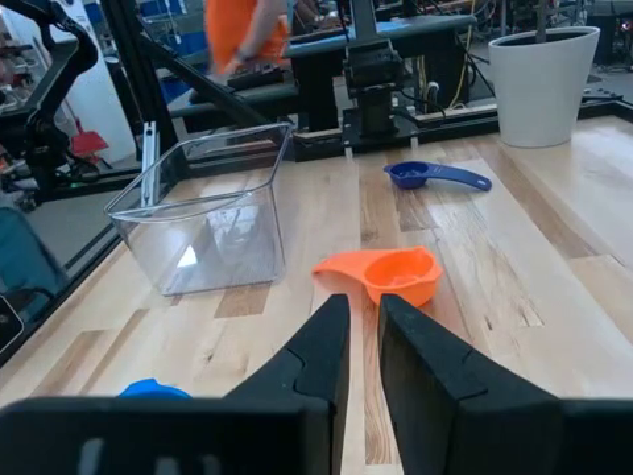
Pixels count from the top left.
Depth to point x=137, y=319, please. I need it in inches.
15.9 in
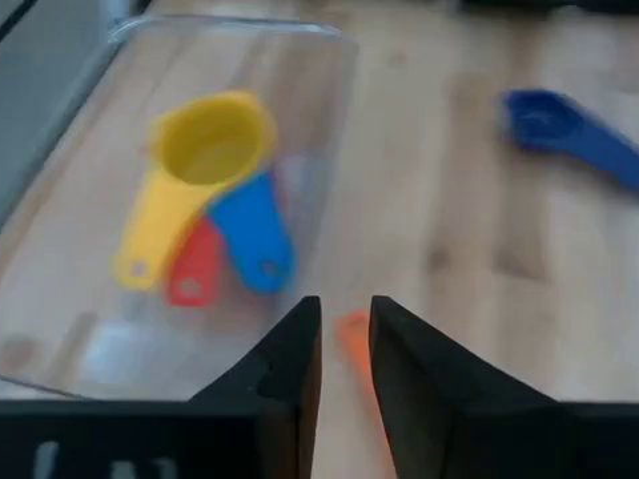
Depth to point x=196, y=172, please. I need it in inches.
10.9 in
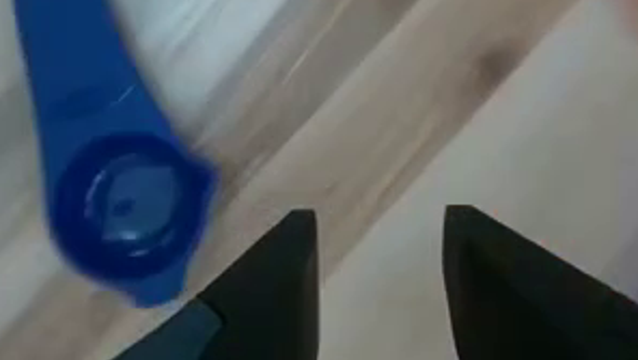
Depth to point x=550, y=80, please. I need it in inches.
10.1 in
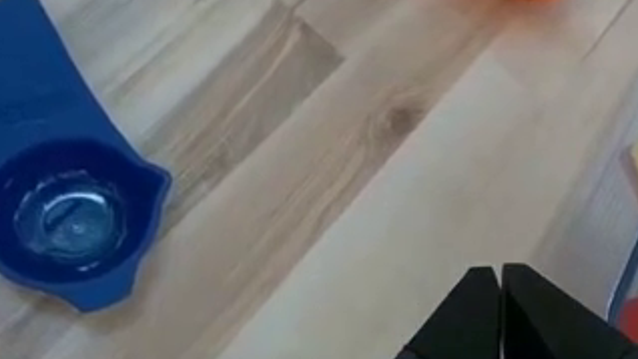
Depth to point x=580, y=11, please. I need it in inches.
13.5 in
